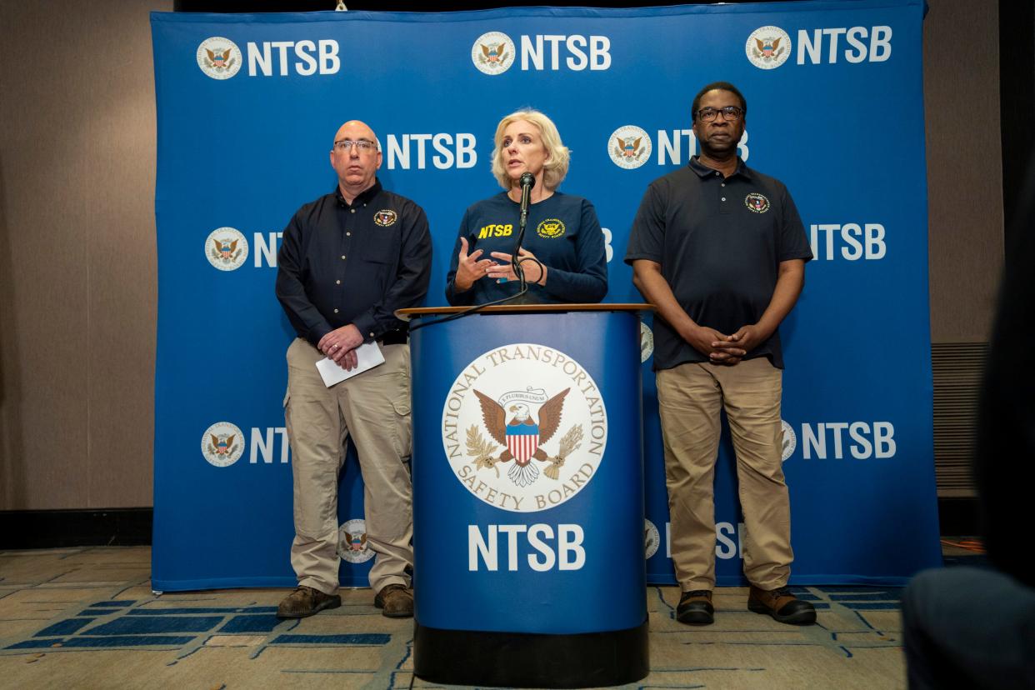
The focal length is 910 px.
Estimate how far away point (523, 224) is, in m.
2.32
